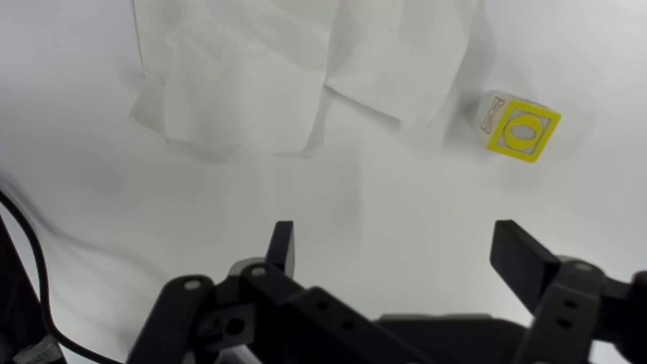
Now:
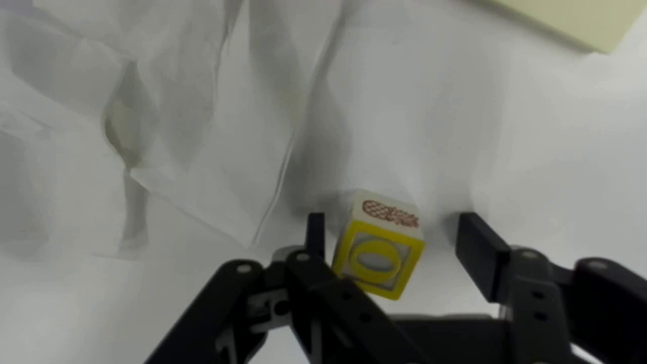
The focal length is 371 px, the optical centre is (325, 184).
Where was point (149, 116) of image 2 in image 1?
[352, 34]
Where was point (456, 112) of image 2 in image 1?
[577, 26]
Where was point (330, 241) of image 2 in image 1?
[468, 134]
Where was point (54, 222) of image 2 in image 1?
[251, 127]
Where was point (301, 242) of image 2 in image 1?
[445, 136]
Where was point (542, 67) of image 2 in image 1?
out of view
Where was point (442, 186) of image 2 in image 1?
[560, 85]
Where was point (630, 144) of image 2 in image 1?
out of view
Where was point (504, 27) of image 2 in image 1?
out of view
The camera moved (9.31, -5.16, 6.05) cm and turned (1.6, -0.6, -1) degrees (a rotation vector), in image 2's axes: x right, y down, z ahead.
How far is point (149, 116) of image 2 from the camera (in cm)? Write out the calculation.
In image 1: (352, 34)
Lens distortion: small
Without the rotation = (352, 34) rotated by (-1.6, 0.6, 1) degrees = (358, 46)
Shift in x = 358 - 149 = 209 px
Pixels from centre = 358 - 325 = 33 px
Depth = (focal length · move right - pixels from centre · move ahead) / shift = (371 · 9.31 - 33 · 6.05) / 209 = (3454.01 - 199.65) / 209 = 3254.36 / 209 = 15.6 cm
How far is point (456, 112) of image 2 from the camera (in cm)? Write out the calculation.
In image 1: (577, 26)
Lens distortion: small
Without the rotation = (577, 26) rotated by (-1.6, 0.6, 1) degrees = (582, 41)
Shift in x = 582 - 456 = 126 px
Pixels from centre = 582 - 325 = 257 px
Depth = (focal length · move right - pixels from centre · move ahead) / shift = (371 · 9.31 - 257 · 6.05) / 126 = (3454.01 - 1554.85) / 126 = 1899.16 / 126 = 15.1 cm
